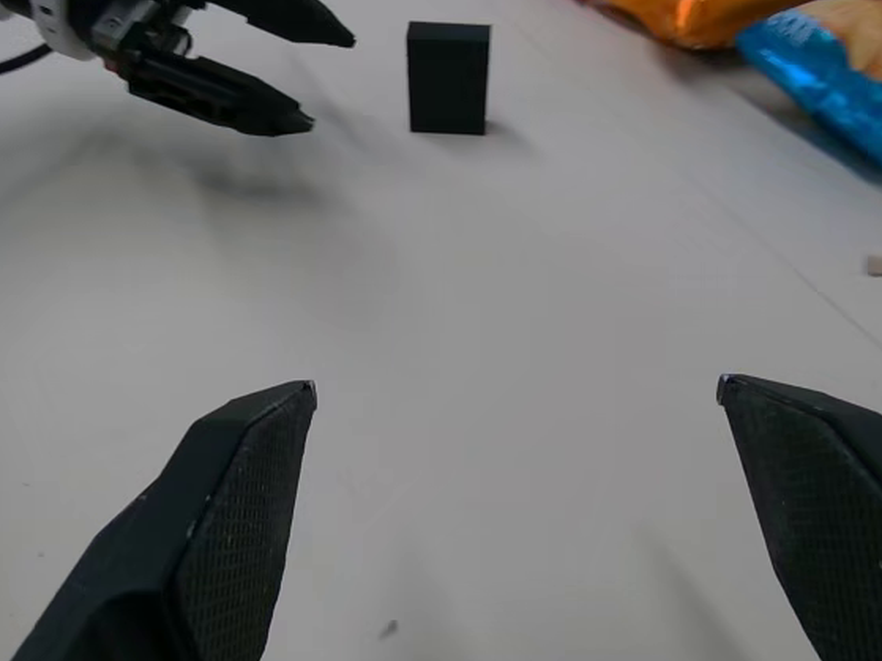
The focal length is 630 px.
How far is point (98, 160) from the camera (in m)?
0.32
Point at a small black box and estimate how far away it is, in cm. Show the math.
Pixel: (448, 54)
Endpoints: (444, 131), (449, 24)
Apparent size = sqrt((449 - 444)^2 + (131 - 24)^2) = 107 px
Real size ≈ 5.5 cm
Depth = focal length * real size / apparent size = 630 * 5.5 / 107 = 32.4 cm
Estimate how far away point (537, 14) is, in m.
0.47
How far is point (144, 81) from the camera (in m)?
0.27
